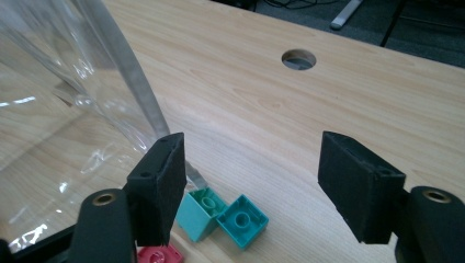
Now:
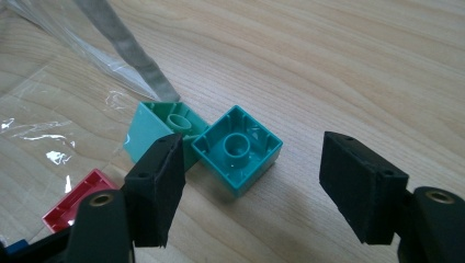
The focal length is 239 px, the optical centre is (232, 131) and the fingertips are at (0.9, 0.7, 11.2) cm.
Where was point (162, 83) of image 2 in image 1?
[198, 178]
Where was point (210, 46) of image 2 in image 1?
[225, 144]
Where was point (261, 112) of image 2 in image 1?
[258, 193]
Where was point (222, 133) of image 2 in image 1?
[233, 211]
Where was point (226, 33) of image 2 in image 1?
[236, 134]
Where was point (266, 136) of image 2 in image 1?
[259, 215]
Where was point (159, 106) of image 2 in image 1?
[197, 193]
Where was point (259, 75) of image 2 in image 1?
[257, 166]
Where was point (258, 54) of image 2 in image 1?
[257, 151]
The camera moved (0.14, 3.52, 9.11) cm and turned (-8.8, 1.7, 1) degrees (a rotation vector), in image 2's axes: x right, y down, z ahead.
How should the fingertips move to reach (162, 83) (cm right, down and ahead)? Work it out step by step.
Match in image 1: (198, 178)
Lens distortion: small
Corrected for the turn = (198, 178) rotated by (8.8, -1.7, -1) degrees = (192, 141)
Shift in y = 141 − 83 = 58 px
Pixels from centre = 141 − 131 = 10 px
Depth = (focal length × move down − pixels from centre × move ahead) ÷ shift = (239 × 3.52 − 10 × 9.11) ÷ 58 = (841.28 − 91.1) ÷ 58 = 750.18 ÷ 58 = 12.9 cm
Right of the camera = (x − centre x) × depth ÷ focal length = (162 − 232) × 12.9 ÷ 239 = -3.8 cm
Down from the camera = (y − centre y) × depth ÷ focal length = (83 − 131) × 12.9 ÷ 239 = -2.6 cm
Offset = (right, down, depth) − fingertips = (-3.8, -2.6, 12.9) − (0.9, 0.7, 11.2) = (-4.7, -3.3, 1.7) cm
If I closed now, would that point be between the fingertips? no
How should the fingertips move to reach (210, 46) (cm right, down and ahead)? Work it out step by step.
Match in image 1: (225, 144)
Lens distortion: small
Corrected for the turn = (225, 144) rotated by (8.8, -1.7, -1) degrees = (218, 107)
Shift in y = 107 − 46 = 61 px
Pixels from centre = 107 − 131 = -24 px
Depth = (focal length × move down − pixels from centre × move ahead) ÷ shift = (239 × 3.52 − (-24) × 9.11) ÷ 61 = (841.28 − (-218.64)) ÷ 61 = 1059.92 ÷ 61 = 17.4 cm
Right of the camera = (x − centre x) × depth ÷ focal length = (210 − 232) × 17.4 ÷ 239 = -1.6 cm
Down from the camera = (y − centre y) × depth ÷ focal length = (46 − 131) × 17.4 ÷ 239 = -6.2 cm
Offset = (right, down, depth) − fingertips = (-1.6, -6.2, 17.4) − (0.9, 0.7, 11.2) = (-2.5, -6.9, 6.2) cm
If I closed now, would that point be between the fingertips? no
